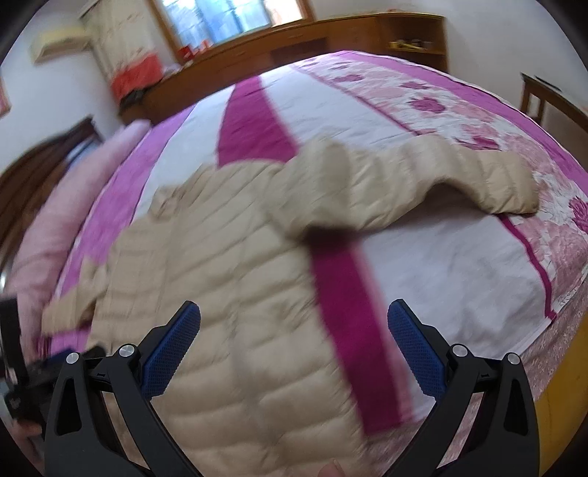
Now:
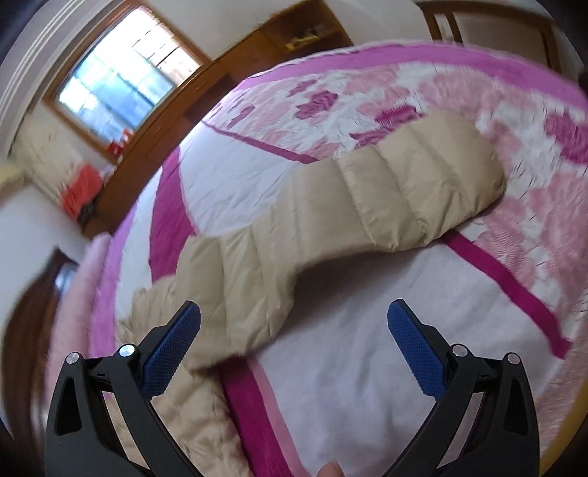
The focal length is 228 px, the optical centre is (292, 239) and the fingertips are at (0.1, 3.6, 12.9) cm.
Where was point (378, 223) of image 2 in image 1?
[475, 186]
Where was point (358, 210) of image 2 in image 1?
[465, 174]
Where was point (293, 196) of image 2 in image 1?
[428, 145]
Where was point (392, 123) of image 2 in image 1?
[482, 146]
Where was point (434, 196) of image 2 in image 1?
[502, 191]
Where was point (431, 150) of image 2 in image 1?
[506, 170]
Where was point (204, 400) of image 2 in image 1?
[292, 263]
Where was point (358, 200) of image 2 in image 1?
[466, 170]
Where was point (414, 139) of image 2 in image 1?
[498, 160]
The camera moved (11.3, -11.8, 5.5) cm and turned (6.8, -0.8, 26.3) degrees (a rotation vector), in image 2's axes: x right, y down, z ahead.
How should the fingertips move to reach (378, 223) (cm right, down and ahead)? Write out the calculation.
In image 1: (475, 186)
Lens distortion: too large to triangulate
Depth ≈ 15.2 cm
Right of the camera ≈ 6.1 cm
Down from the camera ≈ -1.1 cm
From the fingertips = (right, down, depth) − fingertips = (6.1, -1.1, 15.2) − (0.1, 3.6, 12.9) = (6.0, -4.7, 2.3) cm
Between the fingers? no
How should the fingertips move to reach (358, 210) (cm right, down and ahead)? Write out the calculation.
In image 1: (465, 174)
Lens distortion: too large to triangulate
Depth ≈ 16.2 cm
Right of the camera ≈ 4.9 cm
Down from the camera ≈ -2.2 cm
From the fingertips = (right, down, depth) − fingertips = (4.9, -2.2, 16.2) − (0.1, 3.6, 12.9) = (4.8, -5.8, 3.3) cm
Between the fingers? no
